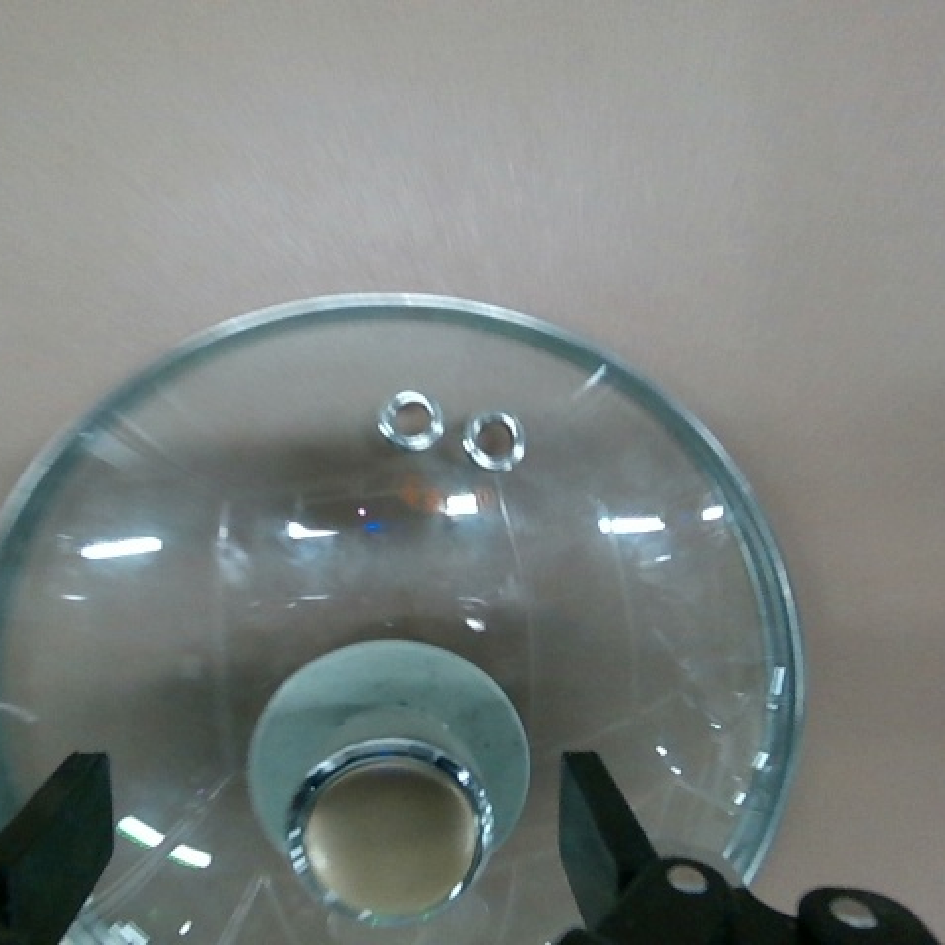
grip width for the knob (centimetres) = 6
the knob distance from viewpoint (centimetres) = 17
